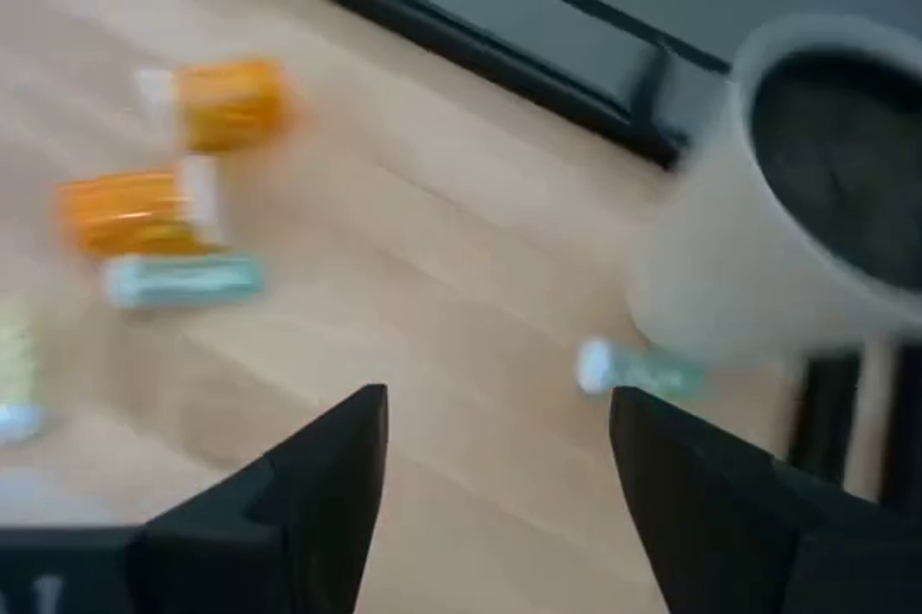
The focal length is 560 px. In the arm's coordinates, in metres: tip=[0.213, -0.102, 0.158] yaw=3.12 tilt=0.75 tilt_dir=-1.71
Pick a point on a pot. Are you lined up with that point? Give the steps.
Pot: pixel (839, 206)
Spot straight below the gripper: (439, 485)
Gap right in the image ≈ 0.136 m
Gap up in the image ≈ 0.088 m
Image right, in the arm's axes = (cos(yaw), sin(yaw)) = (cos(3.12), sin(3.12)) = (-1.000, 0.022)
Image up, in the arm's axes = (-sin(yaw), cos(yaw)) = (-0.022, -1.000)
Move = gap right × image right + gap up × image up = 0.136 × (-1.000, 0.022) + 0.088 × (-0.022, -1.000) = (-0.138, -0.085) m
New position = tip + move = (0.213, -0.102) + (-0.138, -0.085) = (0.075, -0.187) m
Distance to move = √((-0.138)² + (-0.085)²) = 0.162 m
Lined up (within 0.02 m)? 0.162 ≥ 0.02, so no
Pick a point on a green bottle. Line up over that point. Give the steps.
Green bottle: pixel (639, 367)
Spot straight below the gripper: (439, 485)
Gap right in the image ≈ 0.109 m
Gap up in the image ≈ 0.062 m
Image right, in the arm's axes = (cos(yaw), sin(yaw)) = (cos(3.12), sin(3.12)) = (-1.000, 0.022)
Image up, in the arm's axes = (-sin(yaw), cos(yaw)) = (-0.022, -1.000)
Move = gap right × image right + gap up × image up = 0.109 × (-1.000, 0.022) + 0.062 × (-0.022, -1.000) = (-0.110, -0.060) m
New position = tip + move = (0.213, -0.102) + (-0.110, -0.060) = (0.103, -0.162) m
Distance to move = √((-0.110)² + (-0.060)²) = 0.125 m
Lined up before the move (within 0.02 m)? 0.125 ≥ 0.02, so no
